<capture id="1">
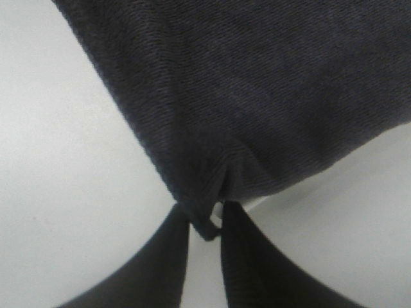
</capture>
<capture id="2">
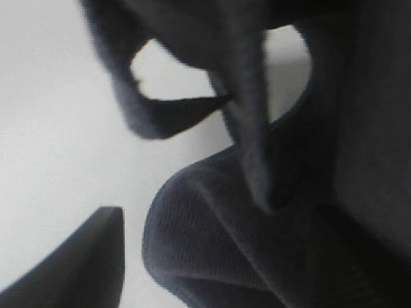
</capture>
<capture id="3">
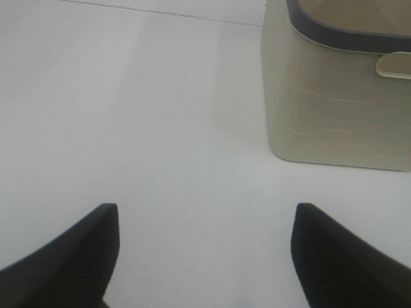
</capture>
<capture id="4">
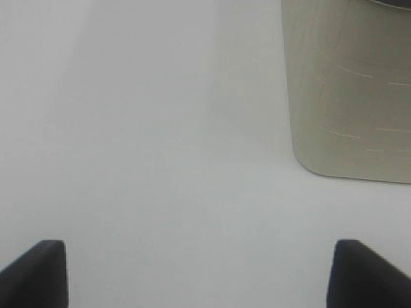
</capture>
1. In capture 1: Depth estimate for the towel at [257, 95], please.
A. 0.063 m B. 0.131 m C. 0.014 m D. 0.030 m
B. 0.131 m
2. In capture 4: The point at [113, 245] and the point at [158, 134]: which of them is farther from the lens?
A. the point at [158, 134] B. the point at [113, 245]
A. the point at [158, 134]
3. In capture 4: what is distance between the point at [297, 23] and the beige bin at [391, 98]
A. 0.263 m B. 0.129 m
B. 0.129 m
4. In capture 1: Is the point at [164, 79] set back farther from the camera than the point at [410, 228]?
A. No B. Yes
A. No
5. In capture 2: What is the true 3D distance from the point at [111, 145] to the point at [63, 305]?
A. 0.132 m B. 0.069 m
A. 0.132 m
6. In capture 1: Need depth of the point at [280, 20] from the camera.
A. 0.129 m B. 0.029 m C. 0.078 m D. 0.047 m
A. 0.129 m
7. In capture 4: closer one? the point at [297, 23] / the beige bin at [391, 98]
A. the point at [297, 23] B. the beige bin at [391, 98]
B. the beige bin at [391, 98]
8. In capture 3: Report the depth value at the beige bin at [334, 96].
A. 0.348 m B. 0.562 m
A. 0.348 m
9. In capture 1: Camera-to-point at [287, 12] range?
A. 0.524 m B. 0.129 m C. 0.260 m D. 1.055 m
B. 0.129 m
